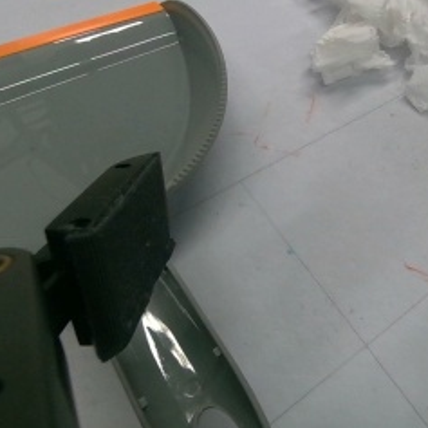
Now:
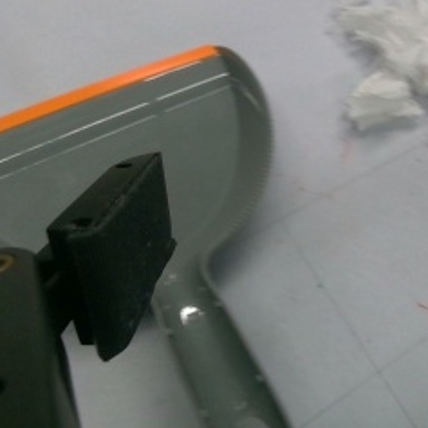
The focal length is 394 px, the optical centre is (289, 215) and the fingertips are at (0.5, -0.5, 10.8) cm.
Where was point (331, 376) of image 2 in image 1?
[310, 355]
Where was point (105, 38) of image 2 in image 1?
out of view
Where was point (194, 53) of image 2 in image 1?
[136, 10]
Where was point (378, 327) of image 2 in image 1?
[362, 295]
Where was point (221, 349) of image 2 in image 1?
[172, 330]
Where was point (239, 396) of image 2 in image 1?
[191, 380]
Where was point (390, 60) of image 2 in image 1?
[356, 4]
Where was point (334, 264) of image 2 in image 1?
[306, 227]
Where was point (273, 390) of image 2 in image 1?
[240, 377]
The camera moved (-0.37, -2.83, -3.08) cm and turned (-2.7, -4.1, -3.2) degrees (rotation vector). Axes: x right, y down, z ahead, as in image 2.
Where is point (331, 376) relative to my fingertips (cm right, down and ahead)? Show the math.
Same point in image 1: (310, 355)
Lens distortion: small
Without the rotation = (310, 355) rotated by (2.7, 4.1, 3.2) degrees = (331, 337)
Shift in y = 337 - 376 = -39 px
Pixels from centre = 337 - 215 = 122 px
Depth = (focal length * move down - pixels from centre * move ahead) / shift = (394 * (-2.83) - 122 * (-3.08)) / (-39) = (-1115.02 - (-375.76)) / (-39) = -739.26 / (-39) = 19.0 cm
Right of the camera = (x - centre x) * depth / focal length = (331 - 289) * 19.0 / 394 = 2.0 cm
Down from the camera = (y - centre y) * depth / focal length = (376 - 215) * 19.0 / 394 = 7.8 cm
From the fingertips = (right, down, depth) - fingertips = (2.0, 7.8, 19.0) - (0.5, -0.5, 10.8) = (1.5, 8.3, 8.2) cm
Is that point where the fingertips would close? no
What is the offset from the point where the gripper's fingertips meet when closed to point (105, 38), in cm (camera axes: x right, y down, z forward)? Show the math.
Same point in image 1: out of view, so can't triangulate
Estimated depth ≈ 26.0 cm
Right of the camera ≈ -12.3 cm
Down from the camera ≈ -11.8 cm
From the fingertips = (right, down, depth) - fingertips = (-12.3, -11.8, 26.0) - (0.5, -0.5, 10.8) = (-12.8, -11.3, 15.2) cm
Is that point where the fingertips would close? no
